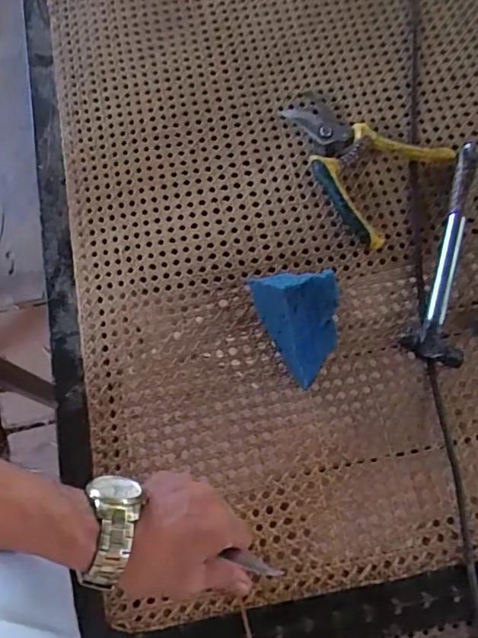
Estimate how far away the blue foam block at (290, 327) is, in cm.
47.6
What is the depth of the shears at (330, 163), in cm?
55.0
